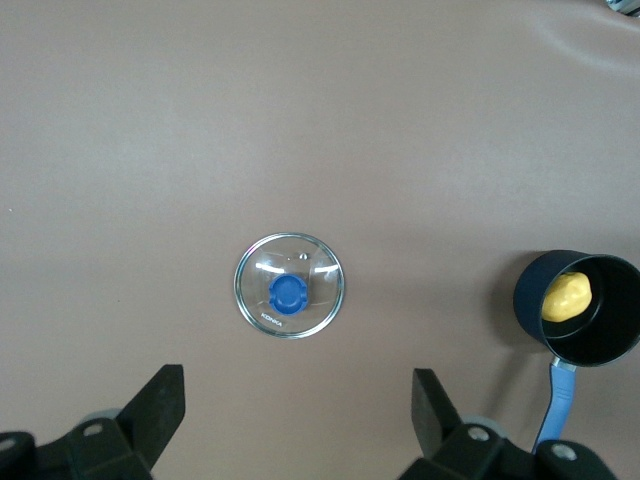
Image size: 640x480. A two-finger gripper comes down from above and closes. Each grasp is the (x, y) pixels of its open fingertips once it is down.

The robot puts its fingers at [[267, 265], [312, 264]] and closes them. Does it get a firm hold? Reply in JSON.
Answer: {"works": false, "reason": "slips"}

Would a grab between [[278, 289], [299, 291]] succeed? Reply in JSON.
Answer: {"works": false, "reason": "too_narrow"}

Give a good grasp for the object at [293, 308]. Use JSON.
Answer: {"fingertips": [[263, 287], [314, 293]]}

